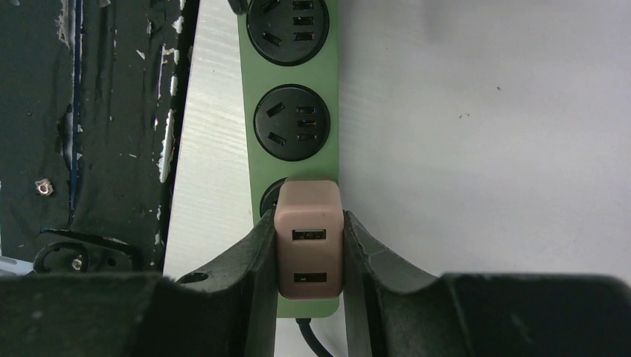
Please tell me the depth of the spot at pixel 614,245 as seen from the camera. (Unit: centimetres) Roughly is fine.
Roughly 19 centimetres from the viewpoint.

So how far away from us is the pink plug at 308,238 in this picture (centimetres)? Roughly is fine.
I'd estimate 12 centimetres.

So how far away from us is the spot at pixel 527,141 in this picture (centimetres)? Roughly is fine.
Depth: 18 centimetres.

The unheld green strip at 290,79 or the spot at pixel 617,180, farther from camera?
I think the spot at pixel 617,180.

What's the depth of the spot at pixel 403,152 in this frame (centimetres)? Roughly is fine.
Estimated at 19 centimetres.

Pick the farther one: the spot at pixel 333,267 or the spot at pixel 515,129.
Probably the spot at pixel 515,129.

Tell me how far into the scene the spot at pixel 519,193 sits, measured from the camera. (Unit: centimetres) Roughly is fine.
Its depth is about 19 centimetres.

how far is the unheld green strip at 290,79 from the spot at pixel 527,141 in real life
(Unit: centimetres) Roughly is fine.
Roughly 14 centimetres.

